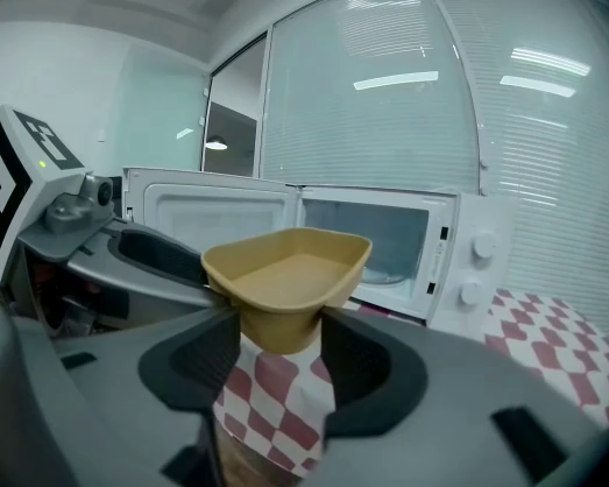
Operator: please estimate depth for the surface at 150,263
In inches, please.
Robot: 4.7 inches
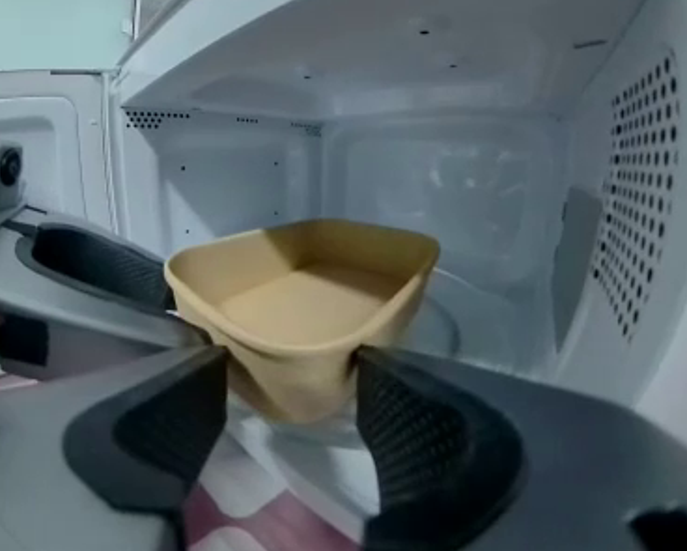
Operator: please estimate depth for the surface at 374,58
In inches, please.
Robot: 5.8 inches
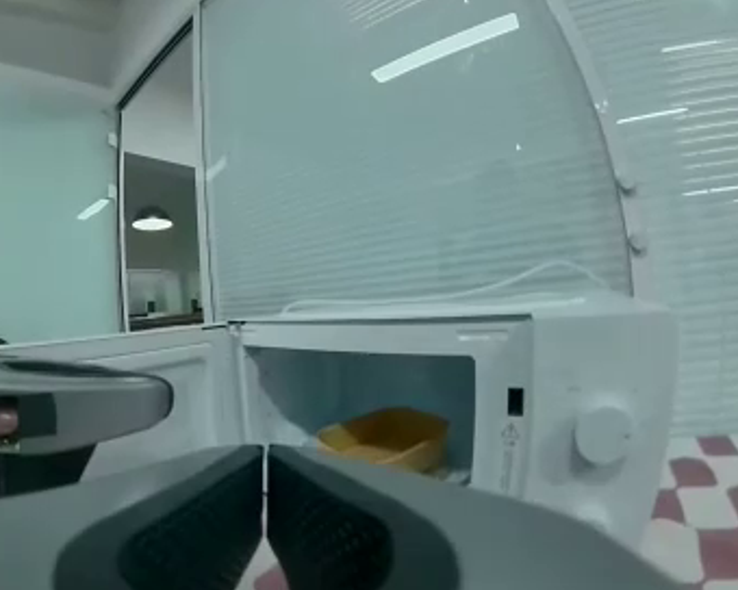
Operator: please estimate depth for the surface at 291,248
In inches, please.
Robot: 32.6 inches
